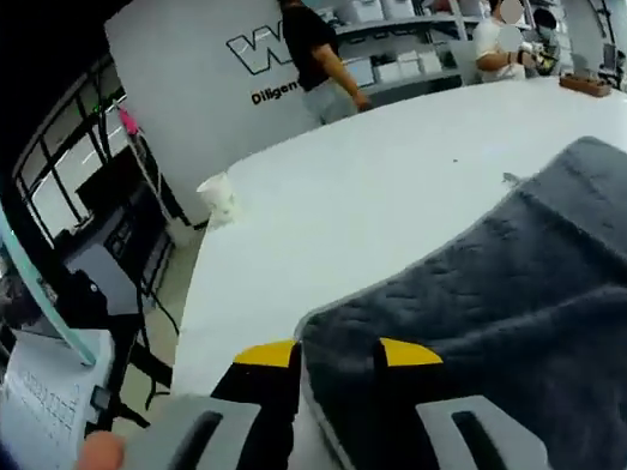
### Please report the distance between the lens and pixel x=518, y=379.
roughly 11.1 centimeters

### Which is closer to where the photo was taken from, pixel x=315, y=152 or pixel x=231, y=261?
pixel x=231, y=261

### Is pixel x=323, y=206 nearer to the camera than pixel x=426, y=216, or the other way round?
pixel x=426, y=216

